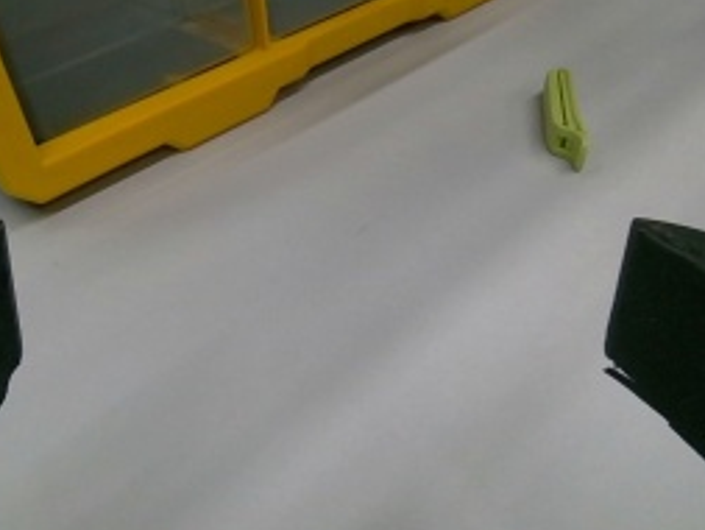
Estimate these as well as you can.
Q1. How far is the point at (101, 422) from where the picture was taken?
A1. Approximately 158 millimetres.

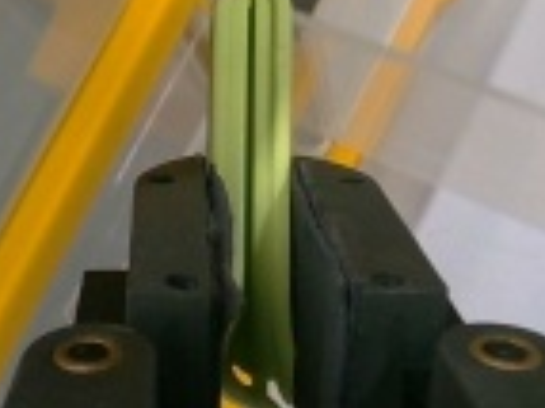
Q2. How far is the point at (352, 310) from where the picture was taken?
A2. Approximately 80 millimetres.

